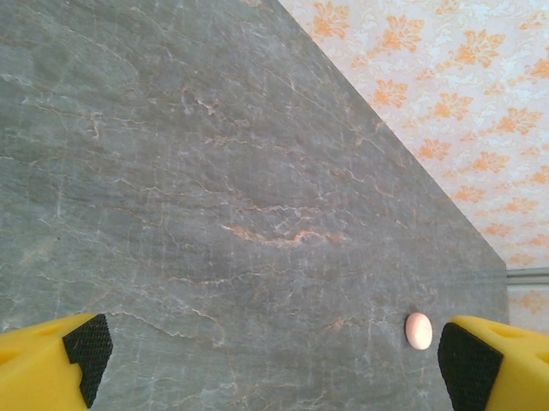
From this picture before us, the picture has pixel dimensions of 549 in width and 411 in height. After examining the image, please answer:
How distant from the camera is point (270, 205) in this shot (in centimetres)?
35.9

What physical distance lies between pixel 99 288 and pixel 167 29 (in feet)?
0.795

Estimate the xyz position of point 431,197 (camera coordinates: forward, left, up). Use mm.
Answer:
(616, -296, 16)

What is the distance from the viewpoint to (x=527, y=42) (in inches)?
15.77

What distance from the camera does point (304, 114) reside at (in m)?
0.425

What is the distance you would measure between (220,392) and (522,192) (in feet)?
2.036

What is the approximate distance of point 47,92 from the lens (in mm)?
242

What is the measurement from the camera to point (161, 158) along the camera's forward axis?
28.9 cm

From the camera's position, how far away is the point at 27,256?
8.50 inches

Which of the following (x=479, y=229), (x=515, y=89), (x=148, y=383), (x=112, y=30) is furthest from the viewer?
(x=479, y=229)

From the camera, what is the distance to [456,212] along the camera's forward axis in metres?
0.677

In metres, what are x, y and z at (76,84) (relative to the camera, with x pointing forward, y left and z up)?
(0.256, 0.148, 0.094)

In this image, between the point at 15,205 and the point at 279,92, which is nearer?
the point at 15,205

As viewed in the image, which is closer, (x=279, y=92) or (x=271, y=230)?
(x=271, y=230)

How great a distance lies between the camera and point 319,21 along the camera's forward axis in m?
0.450

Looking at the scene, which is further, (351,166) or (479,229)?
(479,229)

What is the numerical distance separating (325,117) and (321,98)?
2.7 cm

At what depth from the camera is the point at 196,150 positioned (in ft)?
1.026

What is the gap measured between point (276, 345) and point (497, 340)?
276mm

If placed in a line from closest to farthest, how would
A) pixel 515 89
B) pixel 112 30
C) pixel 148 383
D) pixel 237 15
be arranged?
pixel 148 383
pixel 112 30
pixel 237 15
pixel 515 89

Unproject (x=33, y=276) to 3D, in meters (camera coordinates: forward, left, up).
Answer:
(0.216, 0.153, -0.045)

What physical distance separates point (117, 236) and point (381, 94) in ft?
1.435

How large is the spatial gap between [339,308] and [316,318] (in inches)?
1.61
